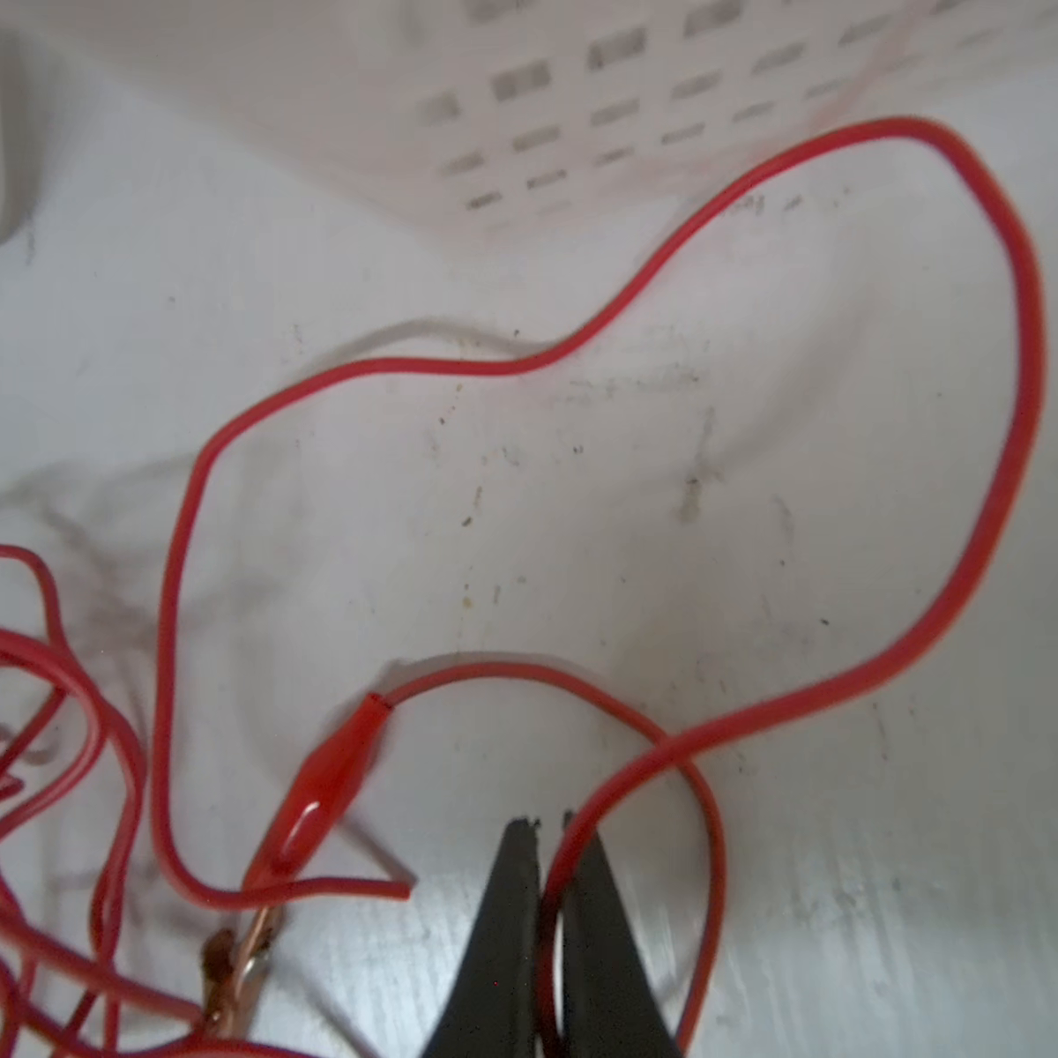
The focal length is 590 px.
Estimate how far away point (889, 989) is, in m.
0.106
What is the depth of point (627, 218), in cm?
12.5
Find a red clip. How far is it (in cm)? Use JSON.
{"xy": [330, 777], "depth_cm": 12.1}
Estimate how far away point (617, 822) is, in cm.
11.6
